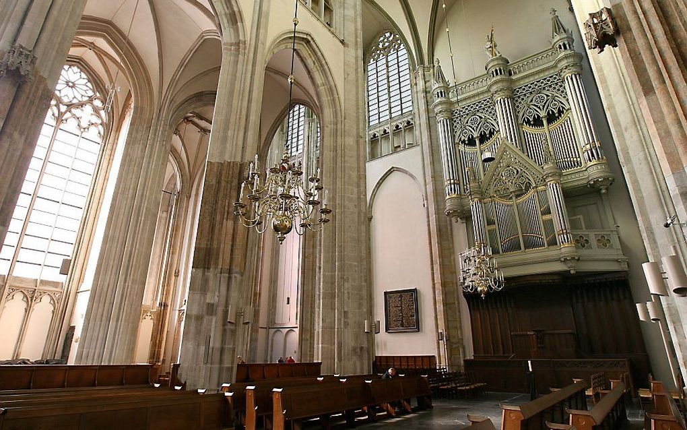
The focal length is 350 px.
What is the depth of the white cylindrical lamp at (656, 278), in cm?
395.1
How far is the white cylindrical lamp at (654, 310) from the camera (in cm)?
495.3
